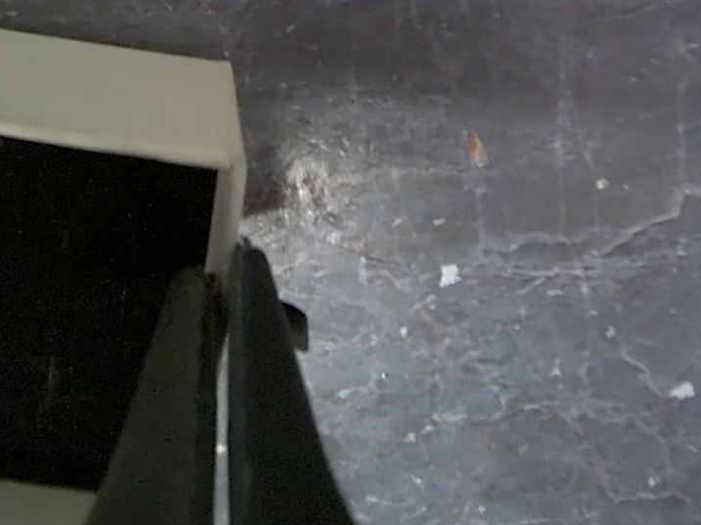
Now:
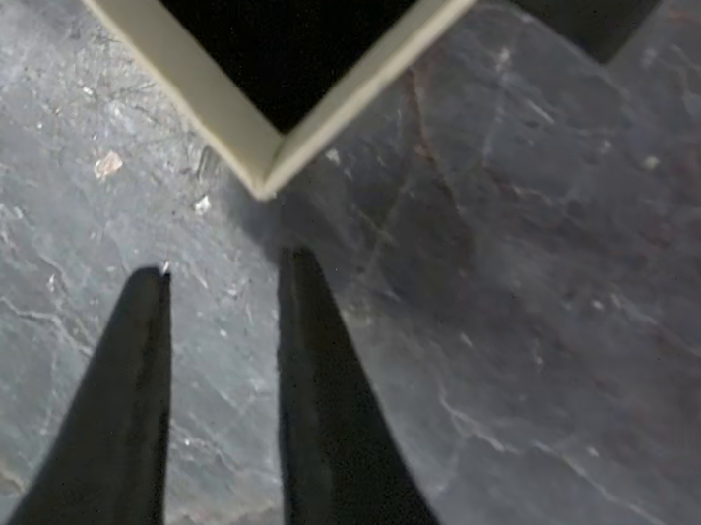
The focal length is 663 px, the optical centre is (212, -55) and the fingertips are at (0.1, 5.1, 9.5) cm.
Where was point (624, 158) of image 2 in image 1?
[388, 339]
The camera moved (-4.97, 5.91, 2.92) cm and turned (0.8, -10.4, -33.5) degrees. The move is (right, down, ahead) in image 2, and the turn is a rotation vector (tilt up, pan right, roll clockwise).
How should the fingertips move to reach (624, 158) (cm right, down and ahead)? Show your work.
Same point in image 1: (388, 339)
Lens distortion: small
Corrected for the turn = (388, 339) rotated by (-0.8, 10.4, 33.5) degrees = (251, 432)
Shift in x = 251 - 624 = -373 px
Pixels from centre = 251 - 212 = 39 px
Depth = (focal length · move right - pixels from centre · move ahead) / shift = (663 · (-4.97) - 39 · 2.92) / (-373) = (-3295.11 - 113.88) / (-373) = -3408.99 / (-373) = 9.1 cm
Right of the camera = (x - centre x) · depth / focal length = (624 - 212) · 9.1 / 663 = 5.7 cm
Down from the camera = (y - centre y) · depth / focal length = (158 - (-55)) · 9.1 / 663 = 2.9 cm
From the fingertips = (right, down, depth) - fingertips = (5.7, 2.9, 9.1) - (0.1, 5.1, 9.5) = (5.6, -2.2, -0.4) cm
If I closed now, would that point be between the fingertips? no
